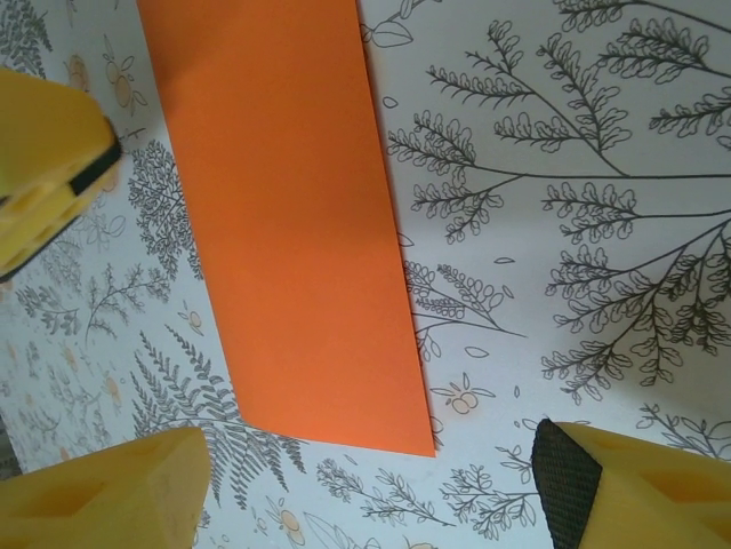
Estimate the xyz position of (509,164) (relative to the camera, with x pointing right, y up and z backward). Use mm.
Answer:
(33, 26, -104)

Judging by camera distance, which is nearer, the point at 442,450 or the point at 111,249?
the point at 442,450

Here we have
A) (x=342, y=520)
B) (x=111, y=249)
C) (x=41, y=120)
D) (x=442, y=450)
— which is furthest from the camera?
(x=111, y=249)

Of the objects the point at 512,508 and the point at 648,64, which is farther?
the point at 512,508

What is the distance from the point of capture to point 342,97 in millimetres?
125

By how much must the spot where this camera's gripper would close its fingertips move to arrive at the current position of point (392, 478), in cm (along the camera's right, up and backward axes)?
(0.7, -3.5, -6.1)

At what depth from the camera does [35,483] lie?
67 millimetres

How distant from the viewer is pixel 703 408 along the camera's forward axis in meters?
0.094

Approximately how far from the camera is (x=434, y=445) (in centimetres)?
13.9

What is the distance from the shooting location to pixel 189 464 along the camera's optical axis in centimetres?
8.3

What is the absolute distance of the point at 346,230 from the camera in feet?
0.446

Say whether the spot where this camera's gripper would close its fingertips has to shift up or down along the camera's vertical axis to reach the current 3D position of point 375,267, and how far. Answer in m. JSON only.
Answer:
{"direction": "up", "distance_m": 0.038}

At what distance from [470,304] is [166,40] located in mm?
145

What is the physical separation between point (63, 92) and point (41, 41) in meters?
0.146

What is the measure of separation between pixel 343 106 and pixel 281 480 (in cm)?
15.7

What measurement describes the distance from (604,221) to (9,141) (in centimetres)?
13.5

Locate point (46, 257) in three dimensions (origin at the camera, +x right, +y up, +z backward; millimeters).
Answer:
(-212, 11, -289)

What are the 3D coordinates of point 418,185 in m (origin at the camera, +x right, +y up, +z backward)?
(0.013, 0.023, -0.119)

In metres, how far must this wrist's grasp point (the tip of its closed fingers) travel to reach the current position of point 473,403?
0.044

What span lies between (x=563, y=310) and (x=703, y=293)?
0.090ft

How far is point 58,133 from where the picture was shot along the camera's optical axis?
0.112 metres

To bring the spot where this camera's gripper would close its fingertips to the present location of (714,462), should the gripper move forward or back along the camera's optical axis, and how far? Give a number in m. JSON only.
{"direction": "back", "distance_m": 0.023}

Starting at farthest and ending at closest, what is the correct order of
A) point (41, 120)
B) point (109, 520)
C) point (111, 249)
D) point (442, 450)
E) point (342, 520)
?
point (111, 249)
point (342, 520)
point (442, 450)
point (41, 120)
point (109, 520)

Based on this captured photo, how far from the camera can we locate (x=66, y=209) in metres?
0.151

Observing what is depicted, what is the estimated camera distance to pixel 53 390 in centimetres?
35.4

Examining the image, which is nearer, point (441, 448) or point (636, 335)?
point (636, 335)

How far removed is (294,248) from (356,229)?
1.11 inches
